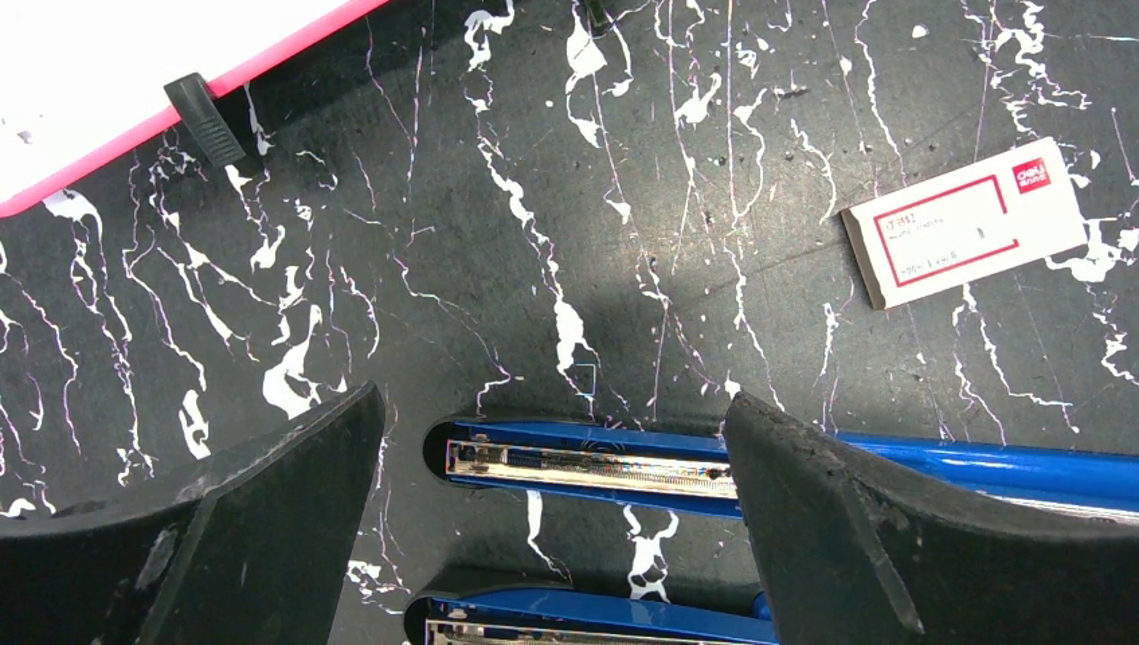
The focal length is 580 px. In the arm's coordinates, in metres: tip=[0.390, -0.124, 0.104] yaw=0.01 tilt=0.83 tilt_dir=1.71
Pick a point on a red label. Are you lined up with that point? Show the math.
Red label: pixel (1030, 174)
Going straight down, the gripper lands at: (583, 360)
Error right in the picture ≈ 0.155 m
Error up in the picture ≈ 0.068 m
Picture right, in the arm's axes = (cos(yaw), sin(yaw)) = (cos(0.01), sin(0.01)) = (1.000, 0.010)
Picture up, in the arm's axes = (-sin(yaw), cos(yaw)) = (-0.010, 1.000)
Move = error right × picture right + error up × picture up = 0.155 × (1.000, 0.010) + 0.068 × (-0.010, 1.000) = (0.154, 0.070) m
New position = tip + move = (0.390, -0.124) + (0.154, 0.070) = (0.544, -0.054) m
Length of the move = √(0.154² + 0.070²) = 0.169 m
Lined up (within 0.02 m)? 0.169 ≥ 0.02, so no
